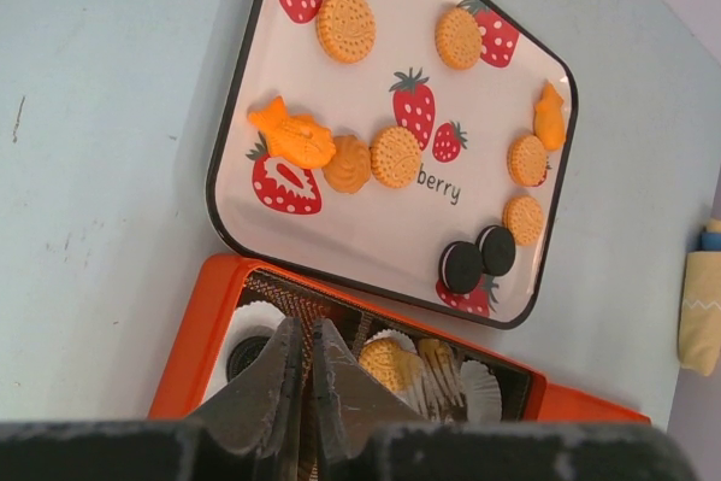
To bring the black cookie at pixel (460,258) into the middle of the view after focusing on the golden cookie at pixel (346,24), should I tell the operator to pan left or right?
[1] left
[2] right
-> 2
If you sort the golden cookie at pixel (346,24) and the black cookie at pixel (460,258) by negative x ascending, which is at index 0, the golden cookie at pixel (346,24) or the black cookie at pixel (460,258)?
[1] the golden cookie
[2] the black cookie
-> 2
